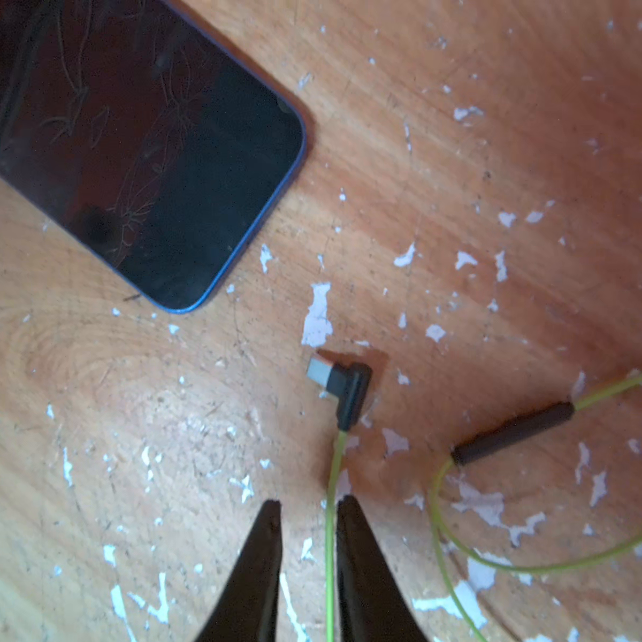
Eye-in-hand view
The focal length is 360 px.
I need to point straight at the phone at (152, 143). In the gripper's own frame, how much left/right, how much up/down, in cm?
left: 5.2 / up: 8.2
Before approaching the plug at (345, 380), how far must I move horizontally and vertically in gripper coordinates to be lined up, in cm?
right: 1.0 / up: 2.0
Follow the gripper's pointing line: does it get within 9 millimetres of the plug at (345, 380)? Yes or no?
no
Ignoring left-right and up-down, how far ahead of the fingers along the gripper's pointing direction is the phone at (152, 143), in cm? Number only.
6.2
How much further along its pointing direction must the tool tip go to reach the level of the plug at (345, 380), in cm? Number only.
3.0
